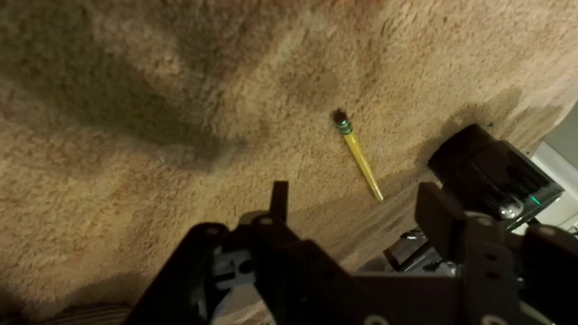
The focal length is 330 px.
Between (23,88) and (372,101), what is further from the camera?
(372,101)

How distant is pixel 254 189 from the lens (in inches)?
7.88

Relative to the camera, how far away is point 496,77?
0.25m

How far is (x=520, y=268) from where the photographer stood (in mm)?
114

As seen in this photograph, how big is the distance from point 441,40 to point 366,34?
2.21 inches

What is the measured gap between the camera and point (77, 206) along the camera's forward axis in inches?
5.57

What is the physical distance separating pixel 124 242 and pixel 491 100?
0.29 m

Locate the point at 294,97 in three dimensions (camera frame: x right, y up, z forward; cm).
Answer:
(0.1, 3.1, 15.5)

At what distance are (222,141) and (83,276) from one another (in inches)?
4.53

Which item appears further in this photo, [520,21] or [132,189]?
[520,21]

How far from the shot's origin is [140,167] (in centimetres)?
14.1

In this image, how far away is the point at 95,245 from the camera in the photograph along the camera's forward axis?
16.7cm

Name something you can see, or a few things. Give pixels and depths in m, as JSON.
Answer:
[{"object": "dark cylinder", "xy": [492, 174], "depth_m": 0.260}]

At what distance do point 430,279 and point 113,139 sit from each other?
11.8cm

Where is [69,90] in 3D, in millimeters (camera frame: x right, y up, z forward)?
(-69, 23, 103)

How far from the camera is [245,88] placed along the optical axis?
5.37 inches

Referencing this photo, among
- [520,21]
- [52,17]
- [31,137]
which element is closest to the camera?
[52,17]
